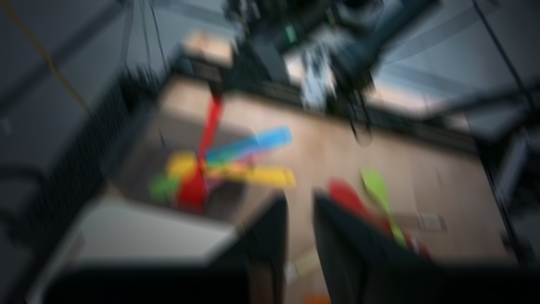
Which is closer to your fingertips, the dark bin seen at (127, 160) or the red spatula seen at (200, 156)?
red spatula
